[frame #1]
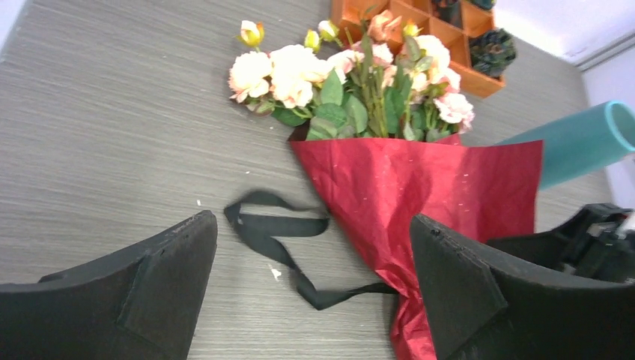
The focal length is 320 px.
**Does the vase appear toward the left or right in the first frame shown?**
right

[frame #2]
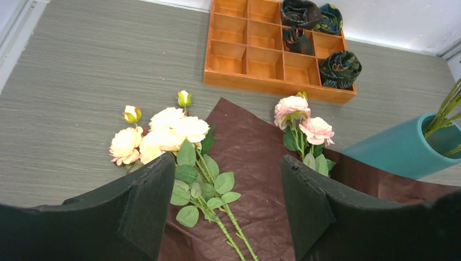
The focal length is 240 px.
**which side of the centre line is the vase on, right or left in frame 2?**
right

